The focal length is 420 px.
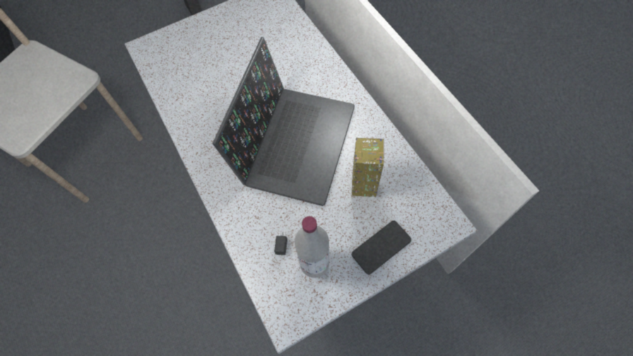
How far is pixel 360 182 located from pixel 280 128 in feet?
1.061

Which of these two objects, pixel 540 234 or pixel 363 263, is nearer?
pixel 363 263

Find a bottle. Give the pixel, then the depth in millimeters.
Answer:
[312,248], 883 millimeters

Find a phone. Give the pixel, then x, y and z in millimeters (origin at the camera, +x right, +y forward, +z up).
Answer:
[381,247], at (168, 1093, -181)

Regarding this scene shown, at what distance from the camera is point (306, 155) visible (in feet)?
3.986

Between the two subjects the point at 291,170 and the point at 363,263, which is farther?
the point at 291,170

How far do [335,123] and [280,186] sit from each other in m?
0.256

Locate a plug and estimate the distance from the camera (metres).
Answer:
(280,244), 1.082 metres

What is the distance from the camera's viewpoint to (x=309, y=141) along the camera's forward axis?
4.053ft

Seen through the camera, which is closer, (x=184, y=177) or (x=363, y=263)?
(x=363, y=263)

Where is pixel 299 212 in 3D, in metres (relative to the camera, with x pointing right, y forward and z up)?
(-0.047, 1.151, -0.094)

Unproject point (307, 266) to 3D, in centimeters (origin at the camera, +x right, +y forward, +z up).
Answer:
(-2.0, 97.7, -20.6)

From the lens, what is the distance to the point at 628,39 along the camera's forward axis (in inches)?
89.53

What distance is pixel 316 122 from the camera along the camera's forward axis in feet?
4.147

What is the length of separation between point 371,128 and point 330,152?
0.499 ft

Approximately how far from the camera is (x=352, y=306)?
1.038m

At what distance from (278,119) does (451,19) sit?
5.179 ft

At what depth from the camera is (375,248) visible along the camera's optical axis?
42.97 inches

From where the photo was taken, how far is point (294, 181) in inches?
46.38

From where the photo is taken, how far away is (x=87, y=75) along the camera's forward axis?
168.1 cm

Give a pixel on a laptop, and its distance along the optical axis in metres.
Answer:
[282,134], 1.248 metres
